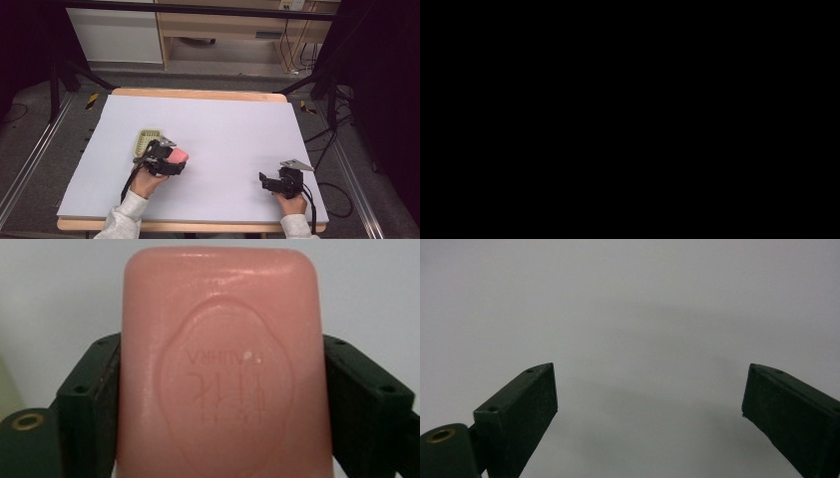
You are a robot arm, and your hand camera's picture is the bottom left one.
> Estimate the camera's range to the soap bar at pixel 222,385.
7.5 centimetres
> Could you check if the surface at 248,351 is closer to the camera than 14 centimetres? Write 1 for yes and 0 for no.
1
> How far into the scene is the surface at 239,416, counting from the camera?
7.4 centimetres
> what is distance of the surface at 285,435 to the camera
7.6 centimetres
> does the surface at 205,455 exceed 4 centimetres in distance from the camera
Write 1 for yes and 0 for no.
1
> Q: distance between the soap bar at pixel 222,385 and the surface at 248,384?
0.6 centimetres
